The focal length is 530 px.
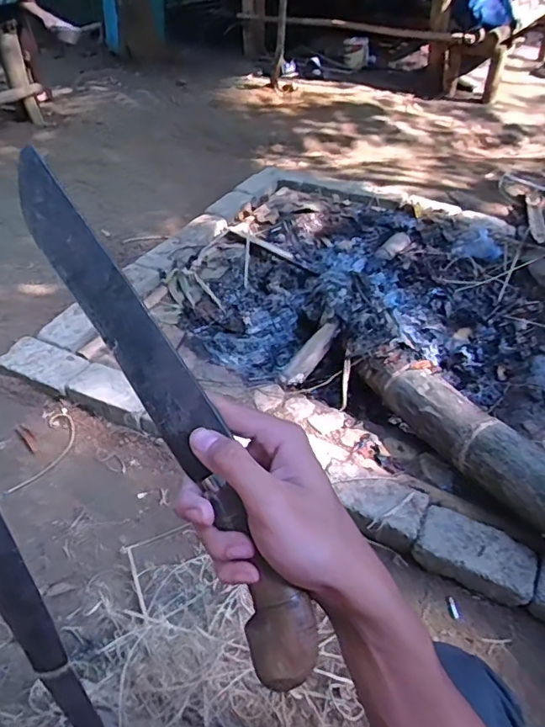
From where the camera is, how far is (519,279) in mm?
1679

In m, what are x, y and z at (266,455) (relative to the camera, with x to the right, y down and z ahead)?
(-0.004, 0.054, 0.306)

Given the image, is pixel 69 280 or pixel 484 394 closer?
pixel 69 280

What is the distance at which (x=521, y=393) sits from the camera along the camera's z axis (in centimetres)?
131.7

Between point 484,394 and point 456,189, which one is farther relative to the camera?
point 456,189

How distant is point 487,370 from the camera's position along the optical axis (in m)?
1.411

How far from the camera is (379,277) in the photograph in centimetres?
167.9

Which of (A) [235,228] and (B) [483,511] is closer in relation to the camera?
(B) [483,511]

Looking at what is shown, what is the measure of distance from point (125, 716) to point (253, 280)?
1.248m

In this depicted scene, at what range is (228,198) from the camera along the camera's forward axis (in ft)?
6.747

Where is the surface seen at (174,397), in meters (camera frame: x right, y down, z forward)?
(-0.058, 0.020, 0.312)

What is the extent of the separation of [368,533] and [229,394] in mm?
478

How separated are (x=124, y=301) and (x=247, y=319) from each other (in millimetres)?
1293

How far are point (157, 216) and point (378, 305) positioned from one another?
104.7 centimetres

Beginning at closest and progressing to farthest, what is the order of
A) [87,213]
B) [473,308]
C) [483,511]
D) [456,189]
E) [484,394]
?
[483,511]
[484,394]
[473,308]
[87,213]
[456,189]

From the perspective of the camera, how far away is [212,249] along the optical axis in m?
1.744

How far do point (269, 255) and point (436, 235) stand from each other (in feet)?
1.997

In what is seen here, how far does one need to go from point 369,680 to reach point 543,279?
5.490 feet

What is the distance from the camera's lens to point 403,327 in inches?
57.60

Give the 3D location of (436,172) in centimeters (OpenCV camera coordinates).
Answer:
(79.9, -92.6, 255.7)

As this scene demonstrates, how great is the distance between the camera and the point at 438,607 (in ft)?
3.083

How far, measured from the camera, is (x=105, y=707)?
784mm

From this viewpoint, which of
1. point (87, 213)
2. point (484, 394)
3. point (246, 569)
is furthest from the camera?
point (87, 213)
